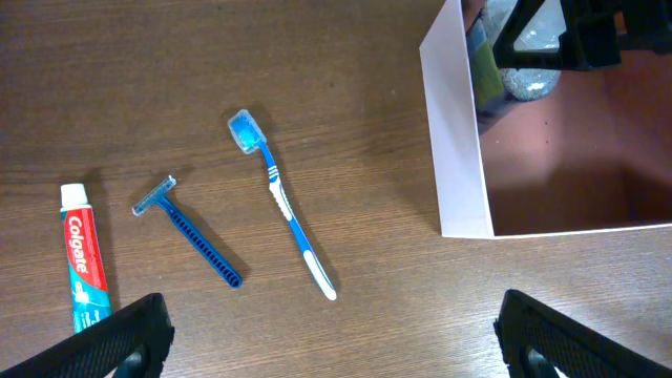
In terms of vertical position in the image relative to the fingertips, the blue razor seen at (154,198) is further up.
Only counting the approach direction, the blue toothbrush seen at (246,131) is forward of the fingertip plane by 22.9 cm.
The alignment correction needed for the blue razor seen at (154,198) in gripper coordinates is 16.1 cm to the left and 6.8 cm down.
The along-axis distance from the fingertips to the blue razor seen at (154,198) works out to 19.5 cm.
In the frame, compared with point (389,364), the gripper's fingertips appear higher.
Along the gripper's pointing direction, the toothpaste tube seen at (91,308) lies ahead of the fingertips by 13.8 cm.
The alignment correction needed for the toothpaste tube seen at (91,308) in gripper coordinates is 20.5 cm to the left and 14.1 cm down.
